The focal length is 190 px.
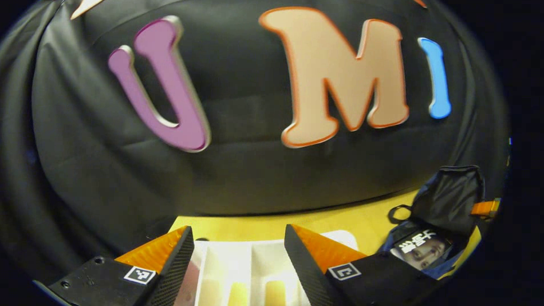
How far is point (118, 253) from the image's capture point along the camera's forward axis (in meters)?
0.416

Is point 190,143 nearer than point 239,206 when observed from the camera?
Yes

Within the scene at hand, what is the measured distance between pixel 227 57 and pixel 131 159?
1.245 feet

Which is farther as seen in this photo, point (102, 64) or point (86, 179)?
point (86, 179)

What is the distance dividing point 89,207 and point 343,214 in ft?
2.810

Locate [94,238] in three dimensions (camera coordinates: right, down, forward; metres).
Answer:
(-0.629, 0.380, 0.361)

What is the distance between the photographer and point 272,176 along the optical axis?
0.434 meters

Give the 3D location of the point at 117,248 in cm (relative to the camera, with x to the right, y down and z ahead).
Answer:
(-54.7, 42.6, 40.8)

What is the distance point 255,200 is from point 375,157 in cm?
35.0

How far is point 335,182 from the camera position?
45.8 centimetres

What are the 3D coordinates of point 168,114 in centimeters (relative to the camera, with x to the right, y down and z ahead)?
(-20.6, -9.0, 32.0)

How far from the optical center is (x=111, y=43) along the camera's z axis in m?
0.207

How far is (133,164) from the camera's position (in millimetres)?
389

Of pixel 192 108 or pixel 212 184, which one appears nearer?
pixel 192 108

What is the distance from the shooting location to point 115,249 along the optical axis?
0.403 metres

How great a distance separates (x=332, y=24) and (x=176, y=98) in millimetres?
336

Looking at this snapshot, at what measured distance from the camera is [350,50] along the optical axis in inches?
10.74

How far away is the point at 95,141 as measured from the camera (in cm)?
32.0

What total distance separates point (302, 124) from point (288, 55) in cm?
14.4

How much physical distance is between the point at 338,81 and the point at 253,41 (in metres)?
0.171

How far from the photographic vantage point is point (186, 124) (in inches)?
12.32
